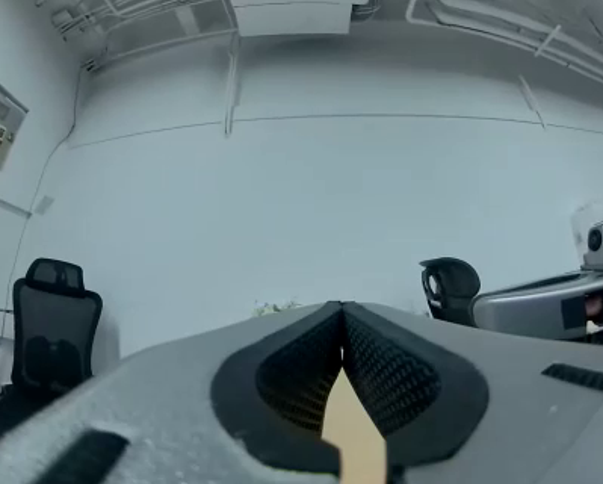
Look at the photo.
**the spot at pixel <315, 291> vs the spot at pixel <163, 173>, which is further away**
spot at pixel <163, 173>

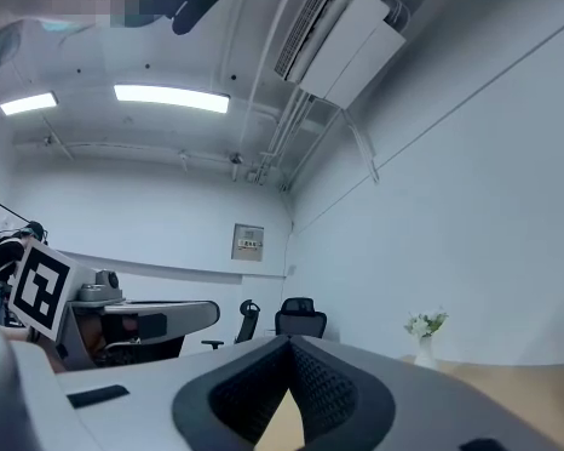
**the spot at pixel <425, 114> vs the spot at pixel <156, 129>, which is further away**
spot at pixel <156, 129>

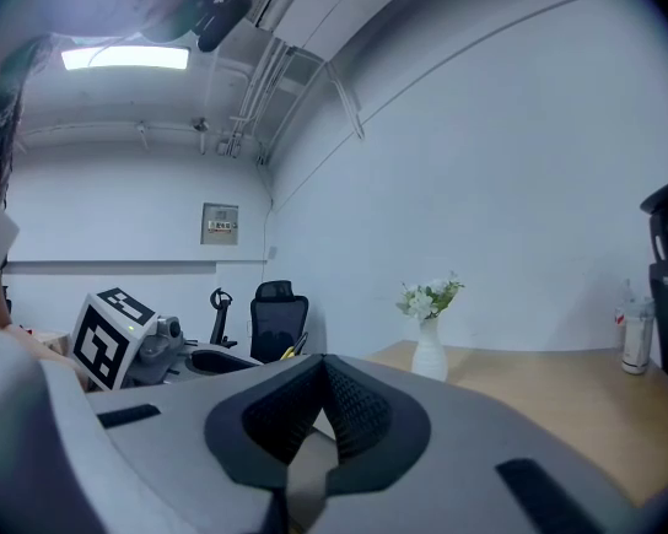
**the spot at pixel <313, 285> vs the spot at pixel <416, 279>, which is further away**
spot at pixel <313, 285>

